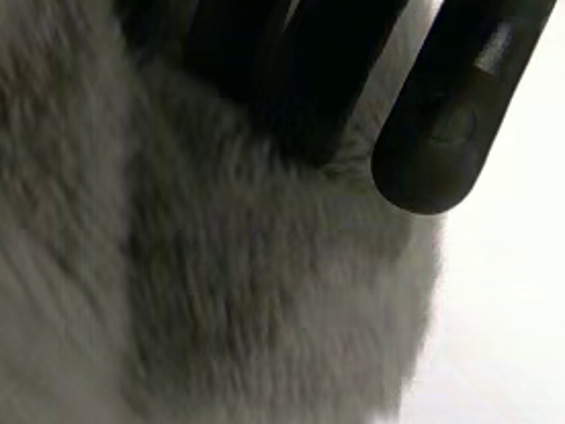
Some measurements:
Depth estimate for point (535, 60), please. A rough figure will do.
291 millimetres.
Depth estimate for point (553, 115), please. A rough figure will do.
269 millimetres.
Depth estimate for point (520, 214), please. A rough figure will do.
218 millimetres.
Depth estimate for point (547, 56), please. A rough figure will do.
300 millimetres.
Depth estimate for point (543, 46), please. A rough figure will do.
304 millimetres.
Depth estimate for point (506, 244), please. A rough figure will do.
207 millimetres.
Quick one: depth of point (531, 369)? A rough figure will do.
186 millimetres.
